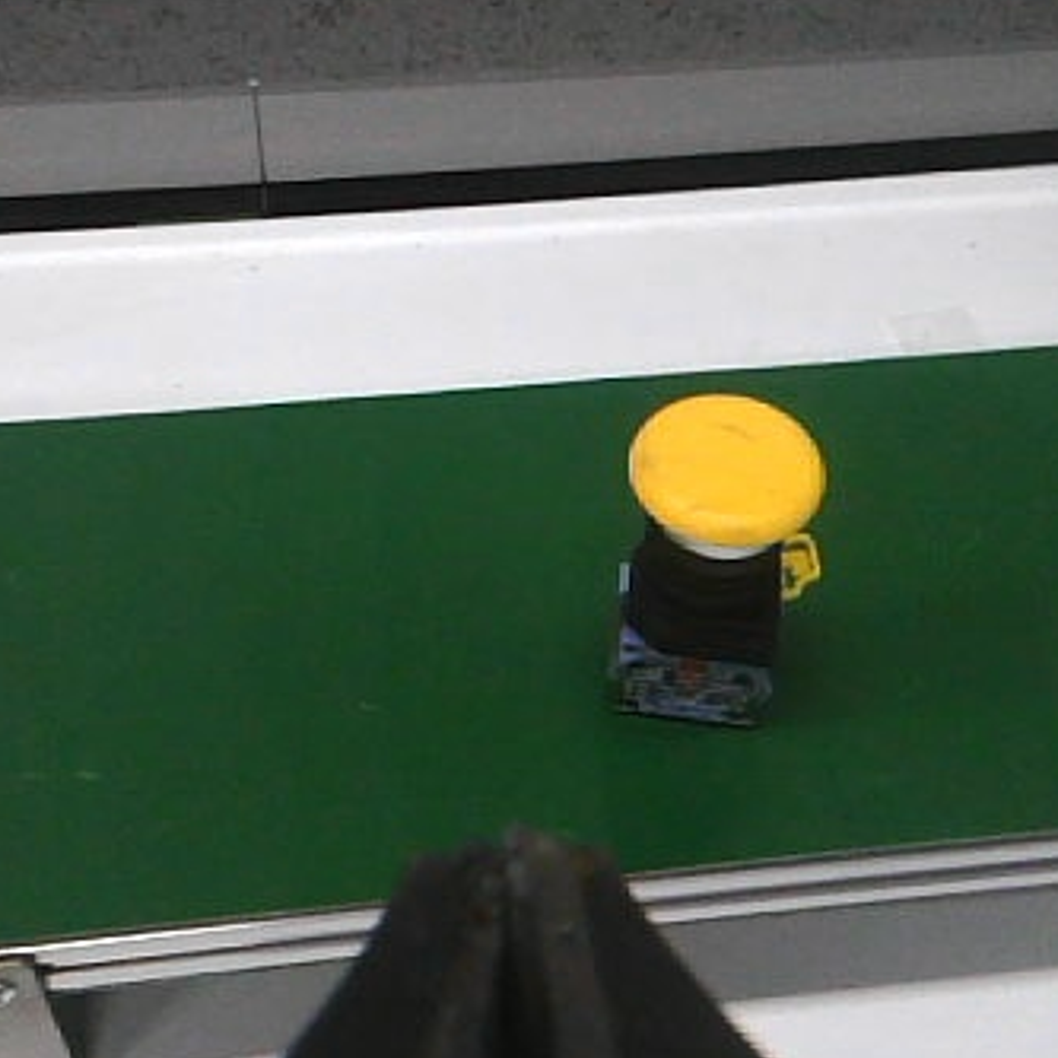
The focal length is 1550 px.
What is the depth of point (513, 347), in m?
0.52
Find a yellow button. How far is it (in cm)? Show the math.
Location: (729, 474)
Endpoints: (630, 470), (824, 470)
Size in the image = 824 - 630 = 194 px
Actual size: about 3.8 cm
Depth = focal length * actual size / size in the image = 1550 * 3.8 / 194 = 30.4 cm
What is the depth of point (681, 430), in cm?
30.9
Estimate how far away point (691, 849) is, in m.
0.33
